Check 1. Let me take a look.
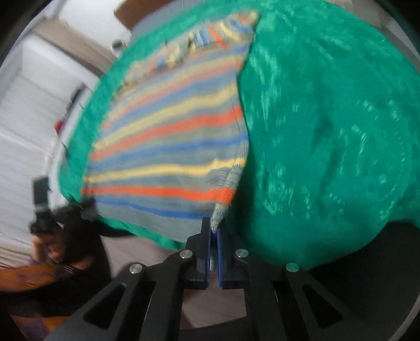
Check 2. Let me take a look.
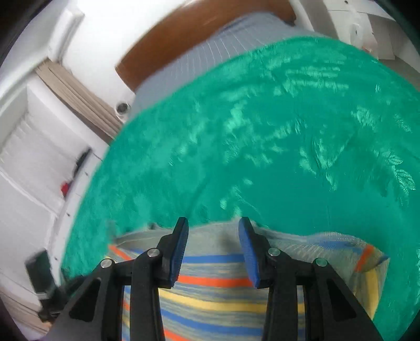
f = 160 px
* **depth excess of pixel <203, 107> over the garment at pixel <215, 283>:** 25 cm
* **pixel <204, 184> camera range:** 22 cm
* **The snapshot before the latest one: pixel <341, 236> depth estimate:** 8 cm
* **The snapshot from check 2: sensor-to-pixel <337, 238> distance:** 10 cm
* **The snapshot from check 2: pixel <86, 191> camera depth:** 73 cm
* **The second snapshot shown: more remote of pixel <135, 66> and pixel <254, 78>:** pixel <135, 66>
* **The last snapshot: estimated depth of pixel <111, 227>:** 32 cm
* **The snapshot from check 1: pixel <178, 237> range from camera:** 15 cm
